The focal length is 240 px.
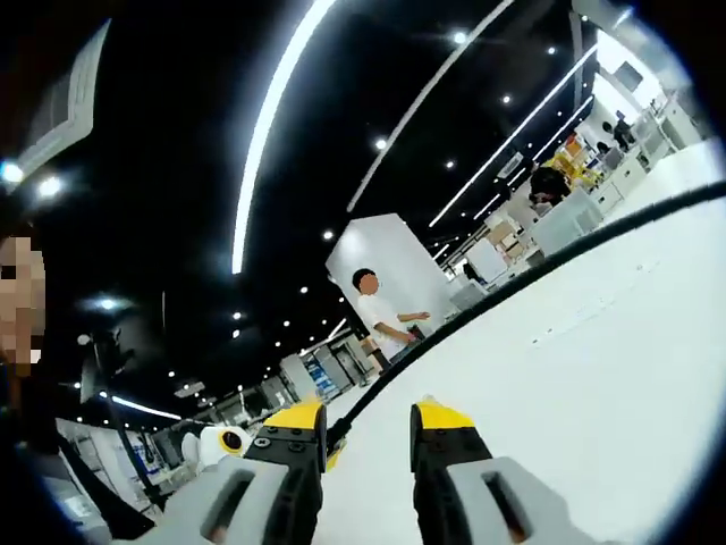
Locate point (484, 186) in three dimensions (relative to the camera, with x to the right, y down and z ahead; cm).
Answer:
(268.9, -232.2, 463.6)

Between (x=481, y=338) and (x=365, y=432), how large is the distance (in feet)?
1.35

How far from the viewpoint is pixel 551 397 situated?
0.585 ft

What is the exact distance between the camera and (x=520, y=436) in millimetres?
166

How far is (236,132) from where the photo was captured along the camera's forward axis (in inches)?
62.13

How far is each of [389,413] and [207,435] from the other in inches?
18.70

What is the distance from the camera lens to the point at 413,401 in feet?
1.75

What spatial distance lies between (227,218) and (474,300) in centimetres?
291.1

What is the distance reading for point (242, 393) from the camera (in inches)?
187.81

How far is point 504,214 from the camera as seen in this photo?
4.33m

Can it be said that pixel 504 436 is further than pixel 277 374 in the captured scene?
No

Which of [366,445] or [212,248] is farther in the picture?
[212,248]

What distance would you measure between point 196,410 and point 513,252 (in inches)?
286.61

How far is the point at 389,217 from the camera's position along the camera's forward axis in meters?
3.69

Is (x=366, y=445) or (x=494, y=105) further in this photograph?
(x=494, y=105)

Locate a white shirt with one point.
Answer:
(380, 312)

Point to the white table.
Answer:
[590,375]

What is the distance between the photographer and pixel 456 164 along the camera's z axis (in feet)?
12.77

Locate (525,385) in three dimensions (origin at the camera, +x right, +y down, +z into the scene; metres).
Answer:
(0.207, 0.126, 0.245)
